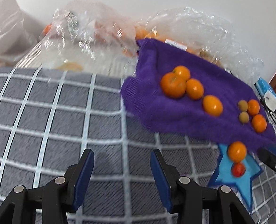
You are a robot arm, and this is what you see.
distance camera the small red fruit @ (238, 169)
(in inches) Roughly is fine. 6
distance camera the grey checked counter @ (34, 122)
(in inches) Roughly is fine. 5
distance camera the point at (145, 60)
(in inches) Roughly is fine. 9
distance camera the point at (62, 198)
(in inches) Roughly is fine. 2
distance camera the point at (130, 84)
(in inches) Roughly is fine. 6
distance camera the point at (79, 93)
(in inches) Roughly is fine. 7
